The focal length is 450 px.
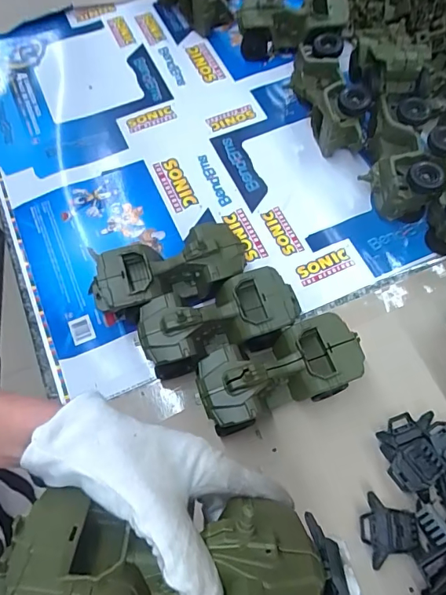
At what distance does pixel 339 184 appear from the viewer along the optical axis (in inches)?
25.85

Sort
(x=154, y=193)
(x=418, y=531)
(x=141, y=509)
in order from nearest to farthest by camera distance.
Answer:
(x=141, y=509)
(x=418, y=531)
(x=154, y=193)

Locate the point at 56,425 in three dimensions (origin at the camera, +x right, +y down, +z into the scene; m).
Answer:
(-0.100, 0.077, 0.270)

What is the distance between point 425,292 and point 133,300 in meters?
0.371

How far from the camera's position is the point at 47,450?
0.265m

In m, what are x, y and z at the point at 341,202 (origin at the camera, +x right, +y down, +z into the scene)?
(0.169, -0.135, 0.642)

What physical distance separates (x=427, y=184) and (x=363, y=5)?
0.412 m

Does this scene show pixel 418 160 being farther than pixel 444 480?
Yes

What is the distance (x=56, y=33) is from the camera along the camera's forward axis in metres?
0.799

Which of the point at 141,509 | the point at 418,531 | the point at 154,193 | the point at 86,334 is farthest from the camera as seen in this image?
the point at 154,193

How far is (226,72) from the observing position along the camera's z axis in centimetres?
76.5

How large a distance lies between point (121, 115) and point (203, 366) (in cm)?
45.8

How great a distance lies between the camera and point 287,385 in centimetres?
50.7

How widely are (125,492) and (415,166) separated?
513 mm

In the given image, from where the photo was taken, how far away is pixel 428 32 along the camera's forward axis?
0.724m

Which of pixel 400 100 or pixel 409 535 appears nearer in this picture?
pixel 409 535

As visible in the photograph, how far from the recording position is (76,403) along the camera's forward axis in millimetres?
282

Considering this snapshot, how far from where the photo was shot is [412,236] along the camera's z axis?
0.618 meters

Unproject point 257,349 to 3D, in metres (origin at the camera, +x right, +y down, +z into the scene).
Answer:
(0.043, 0.064, 0.552)

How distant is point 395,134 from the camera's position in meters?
0.614

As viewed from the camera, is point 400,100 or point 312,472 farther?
point 400,100

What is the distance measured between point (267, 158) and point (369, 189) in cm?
15.9

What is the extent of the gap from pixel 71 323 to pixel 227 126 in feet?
1.273
